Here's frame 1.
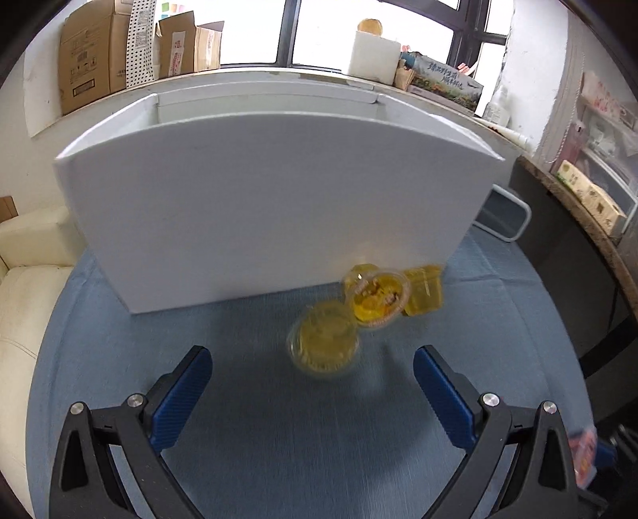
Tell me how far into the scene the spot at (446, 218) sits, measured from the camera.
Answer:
16.3 cm
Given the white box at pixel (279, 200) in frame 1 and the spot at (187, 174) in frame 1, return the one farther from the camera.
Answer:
The white box at pixel (279, 200) in frame 1
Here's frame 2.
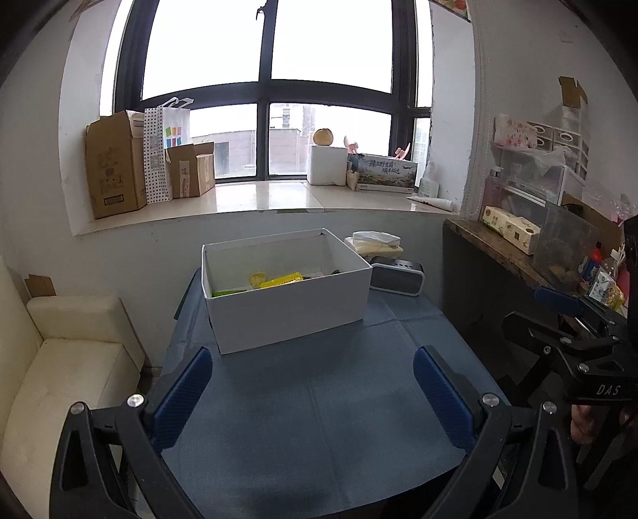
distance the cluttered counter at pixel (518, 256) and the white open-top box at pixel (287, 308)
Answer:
69.7 cm
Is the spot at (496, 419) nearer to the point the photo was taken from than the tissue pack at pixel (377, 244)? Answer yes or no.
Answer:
Yes
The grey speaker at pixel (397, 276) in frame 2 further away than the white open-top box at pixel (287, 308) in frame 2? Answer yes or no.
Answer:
Yes
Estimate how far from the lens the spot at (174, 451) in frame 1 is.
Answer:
9.1 cm
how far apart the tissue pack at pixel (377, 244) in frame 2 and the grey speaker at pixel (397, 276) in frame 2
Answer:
10.3 cm
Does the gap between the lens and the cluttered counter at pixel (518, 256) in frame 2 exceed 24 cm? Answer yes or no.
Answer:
Yes
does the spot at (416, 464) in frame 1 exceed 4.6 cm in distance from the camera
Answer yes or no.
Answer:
Yes
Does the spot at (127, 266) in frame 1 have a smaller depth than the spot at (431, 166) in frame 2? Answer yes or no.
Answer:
Yes
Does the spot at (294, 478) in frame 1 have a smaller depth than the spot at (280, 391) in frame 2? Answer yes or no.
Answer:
Yes
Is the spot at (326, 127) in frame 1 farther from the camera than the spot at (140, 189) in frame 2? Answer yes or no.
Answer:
No
